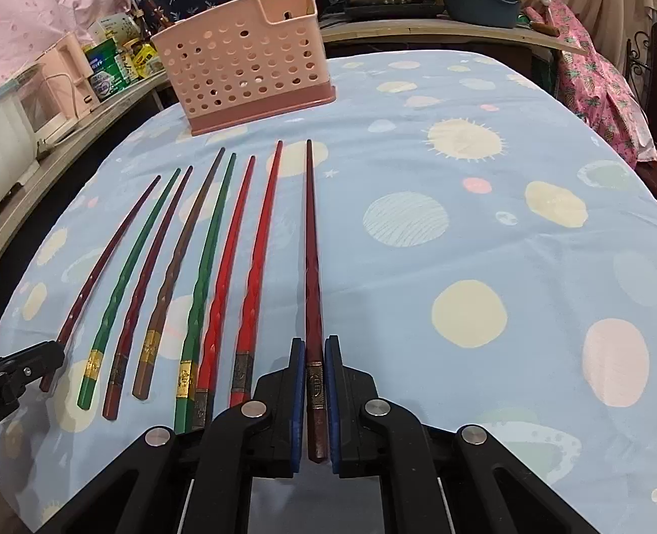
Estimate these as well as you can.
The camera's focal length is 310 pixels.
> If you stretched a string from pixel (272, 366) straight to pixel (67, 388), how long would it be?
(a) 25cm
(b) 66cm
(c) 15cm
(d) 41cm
c
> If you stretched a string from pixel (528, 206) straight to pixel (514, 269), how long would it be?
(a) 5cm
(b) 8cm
a
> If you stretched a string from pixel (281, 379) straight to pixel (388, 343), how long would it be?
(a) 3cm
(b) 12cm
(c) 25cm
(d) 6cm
d
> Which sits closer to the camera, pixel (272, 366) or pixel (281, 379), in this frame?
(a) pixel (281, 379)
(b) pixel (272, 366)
a
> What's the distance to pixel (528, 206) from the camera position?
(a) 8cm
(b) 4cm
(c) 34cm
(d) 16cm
d
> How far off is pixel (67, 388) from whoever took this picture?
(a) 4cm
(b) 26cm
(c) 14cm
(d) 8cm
c
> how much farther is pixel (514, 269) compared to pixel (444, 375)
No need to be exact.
2cm.
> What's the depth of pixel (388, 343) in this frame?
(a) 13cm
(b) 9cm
a
